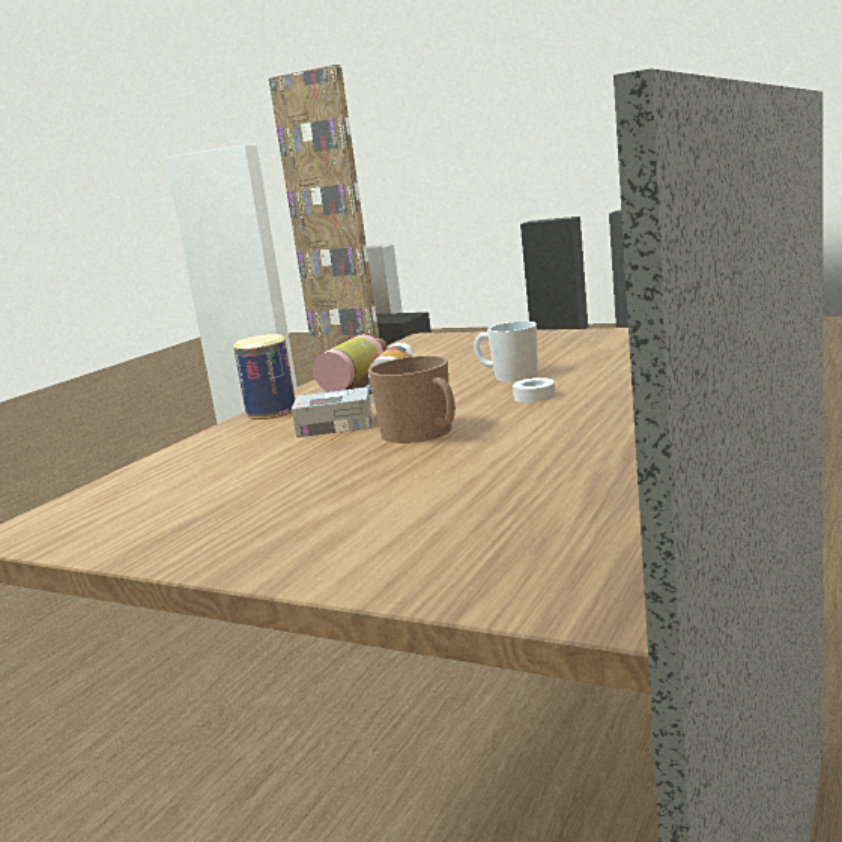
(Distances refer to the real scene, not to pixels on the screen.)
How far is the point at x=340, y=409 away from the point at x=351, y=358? approximately 0.231m
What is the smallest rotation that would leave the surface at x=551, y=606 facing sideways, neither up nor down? approximately 90 degrees
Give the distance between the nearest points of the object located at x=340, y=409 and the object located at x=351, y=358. approximately 0.146m
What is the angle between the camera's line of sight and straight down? approximately 74 degrees
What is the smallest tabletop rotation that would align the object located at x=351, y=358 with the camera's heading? approximately 24 degrees
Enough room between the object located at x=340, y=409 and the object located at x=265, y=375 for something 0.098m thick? no
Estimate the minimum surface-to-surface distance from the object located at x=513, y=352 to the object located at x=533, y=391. approximately 0.069m
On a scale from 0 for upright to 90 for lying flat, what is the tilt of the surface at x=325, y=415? approximately 0 degrees
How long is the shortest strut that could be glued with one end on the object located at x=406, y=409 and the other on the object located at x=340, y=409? approximately 0.026m
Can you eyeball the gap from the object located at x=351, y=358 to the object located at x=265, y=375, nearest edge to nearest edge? approximately 0.069m
